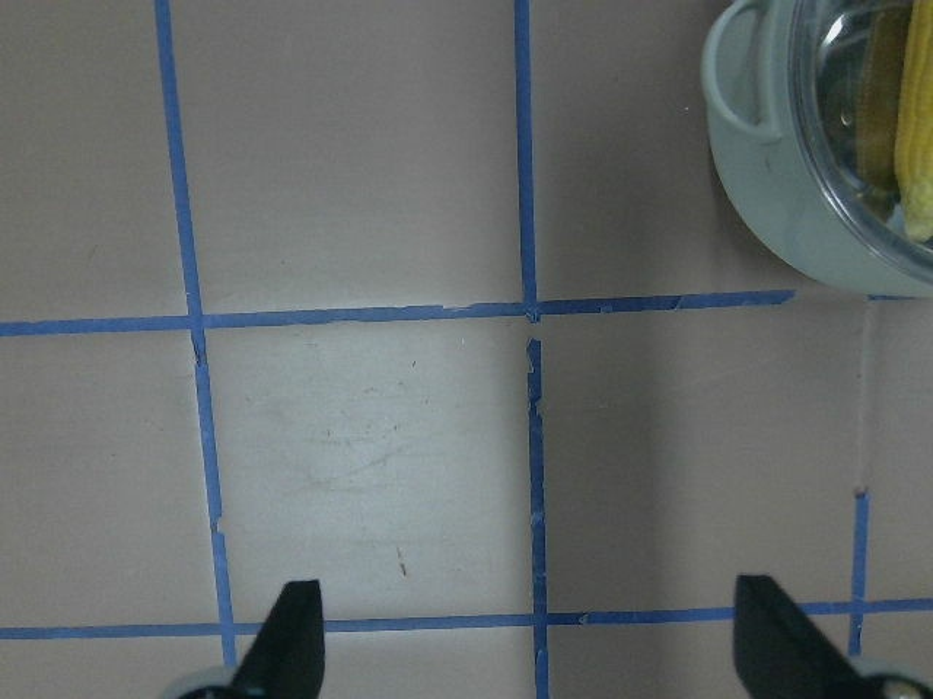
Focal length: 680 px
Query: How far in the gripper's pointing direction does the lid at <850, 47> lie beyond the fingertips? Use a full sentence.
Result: The forward offset of the lid at <850, 47> from the gripper's fingertips along the gripper's pointing direction is 0.269 metres.
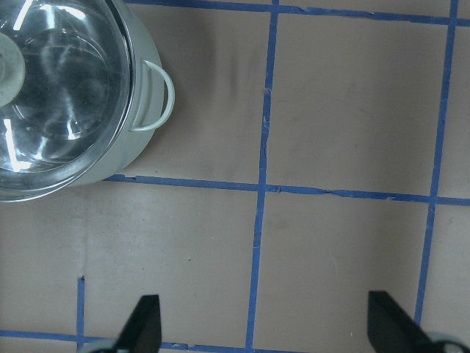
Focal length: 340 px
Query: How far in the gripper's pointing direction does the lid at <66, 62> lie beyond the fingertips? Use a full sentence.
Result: The forward offset of the lid at <66, 62> from the gripper's fingertips along the gripper's pointing direction is 0.234 metres.
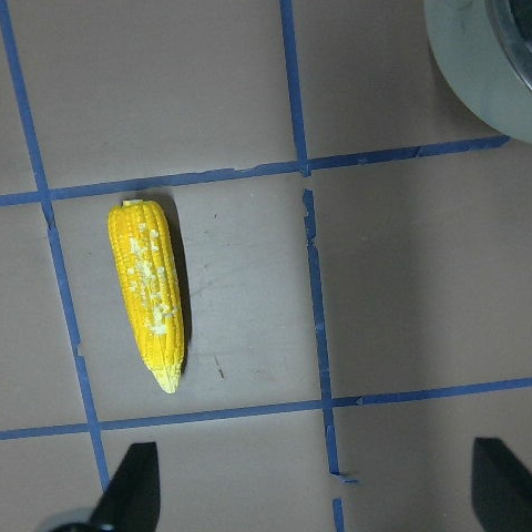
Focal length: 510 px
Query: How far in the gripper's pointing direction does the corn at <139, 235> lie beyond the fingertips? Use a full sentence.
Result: The forward offset of the corn at <139, 235> from the gripper's fingertips along the gripper's pointing direction is 0.276 metres.
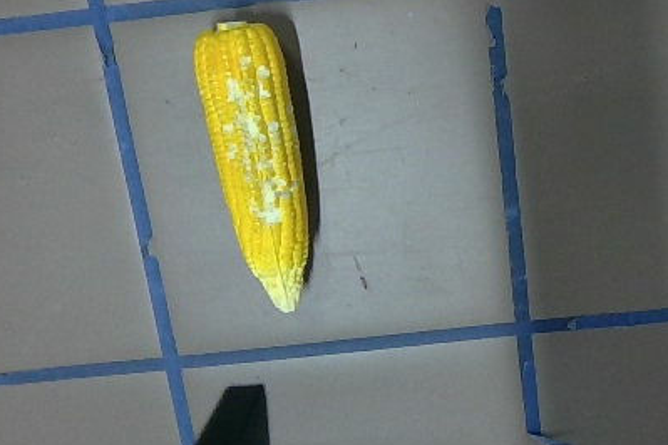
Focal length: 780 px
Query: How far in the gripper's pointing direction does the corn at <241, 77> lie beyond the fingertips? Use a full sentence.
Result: The forward offset of the corn at <241, 77> from the gripper's fingertips along the gripper's pointing direction is 0.279 metres.
